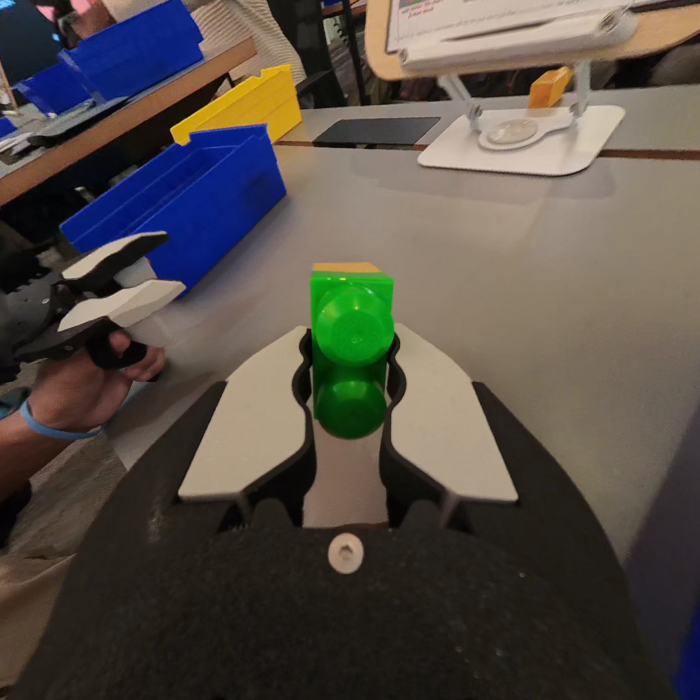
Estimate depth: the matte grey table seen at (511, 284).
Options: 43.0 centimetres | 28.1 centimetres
28.1 centimetres
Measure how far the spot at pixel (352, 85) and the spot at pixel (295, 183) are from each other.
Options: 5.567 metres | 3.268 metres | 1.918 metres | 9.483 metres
3.268 metres
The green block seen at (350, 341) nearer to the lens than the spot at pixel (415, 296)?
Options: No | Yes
Yes
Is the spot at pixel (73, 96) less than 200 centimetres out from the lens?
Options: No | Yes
Yes
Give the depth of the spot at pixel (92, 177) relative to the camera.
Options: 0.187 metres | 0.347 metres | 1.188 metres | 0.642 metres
0.642 metres
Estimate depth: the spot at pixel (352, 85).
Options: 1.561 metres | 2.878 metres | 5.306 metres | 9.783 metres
2.878 metres
